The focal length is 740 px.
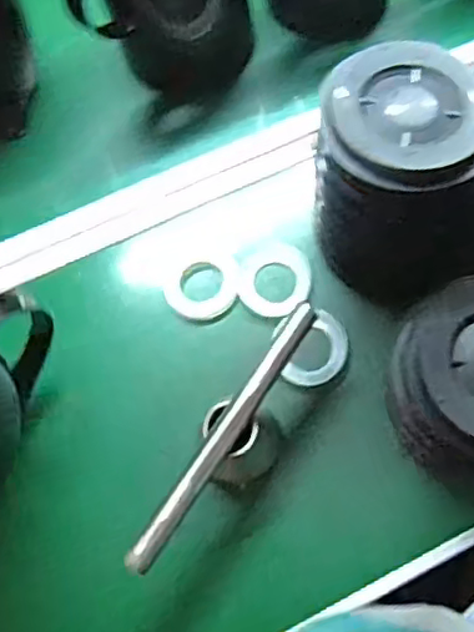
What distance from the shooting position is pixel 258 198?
1.986ft

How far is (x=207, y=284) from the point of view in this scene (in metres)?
0.61

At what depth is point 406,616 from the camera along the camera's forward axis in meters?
0.31

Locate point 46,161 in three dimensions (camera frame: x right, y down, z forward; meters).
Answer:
(-0.182, -0.150, 0.719)

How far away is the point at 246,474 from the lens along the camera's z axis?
1.860 ft

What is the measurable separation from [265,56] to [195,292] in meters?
0.26

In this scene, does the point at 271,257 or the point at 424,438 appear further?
the point at 271,257

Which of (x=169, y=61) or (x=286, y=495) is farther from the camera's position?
(x=169, y=61)

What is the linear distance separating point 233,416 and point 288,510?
0.10 m

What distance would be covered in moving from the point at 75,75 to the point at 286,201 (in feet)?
0.83

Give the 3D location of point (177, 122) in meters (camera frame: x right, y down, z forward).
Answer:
(-0.057, -0.185, 0.695)

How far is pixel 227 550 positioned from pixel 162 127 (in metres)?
0.38

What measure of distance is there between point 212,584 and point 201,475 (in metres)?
0.11

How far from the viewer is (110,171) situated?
0.73 meters

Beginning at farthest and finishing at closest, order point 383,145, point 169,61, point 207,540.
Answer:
point 169,61 → point 207,540 → point 383,145

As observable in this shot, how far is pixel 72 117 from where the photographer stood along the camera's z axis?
70.9 centimetres

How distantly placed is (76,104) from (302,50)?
22.4 centimetres

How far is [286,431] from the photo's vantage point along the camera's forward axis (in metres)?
0.57

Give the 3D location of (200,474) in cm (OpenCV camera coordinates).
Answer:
(-2.3, 10.2, 50.6)

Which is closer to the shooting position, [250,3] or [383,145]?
[383,145]

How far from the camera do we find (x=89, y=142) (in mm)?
720

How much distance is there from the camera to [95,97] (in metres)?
0.70

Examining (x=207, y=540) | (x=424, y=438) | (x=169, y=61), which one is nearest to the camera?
(x=424, y=438)
